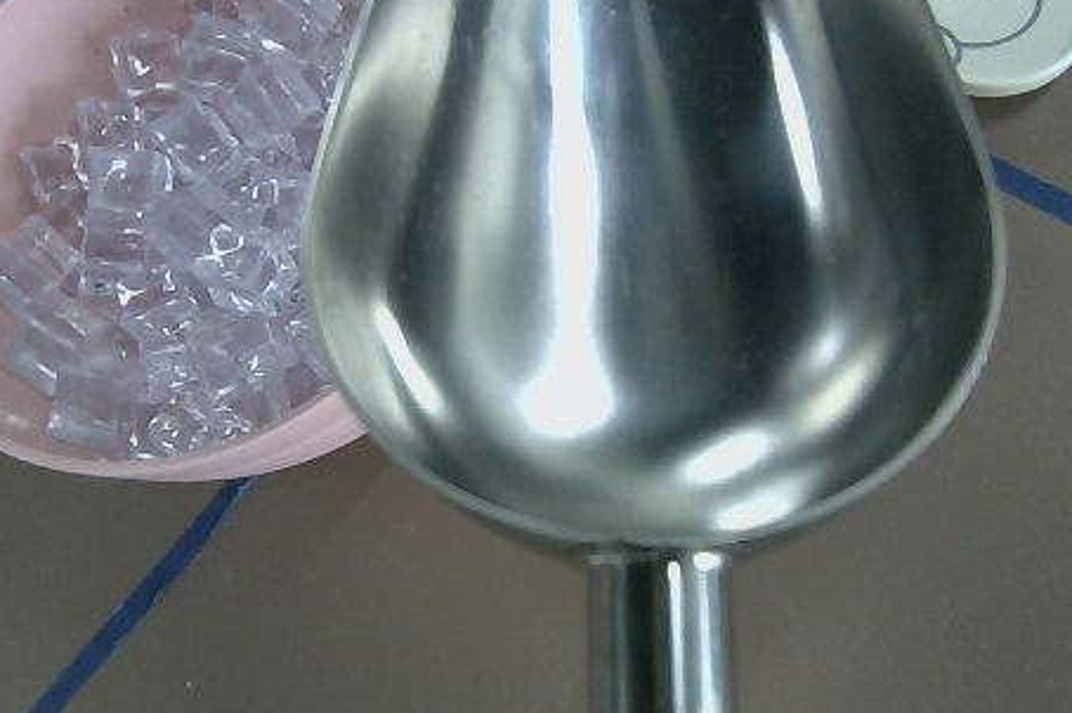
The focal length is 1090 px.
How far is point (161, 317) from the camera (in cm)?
35.0
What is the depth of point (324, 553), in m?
0.370
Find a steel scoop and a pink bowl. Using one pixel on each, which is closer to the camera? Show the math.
Steel scoop: pixel (652, 241), depth ≈ 17.2 cm
Pink bowl: pixel (3, 95), depth ≈ 37.2 cm
Compare the depths: 17.2 < 37.2
Answer: steel scoop
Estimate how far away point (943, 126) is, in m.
0.165
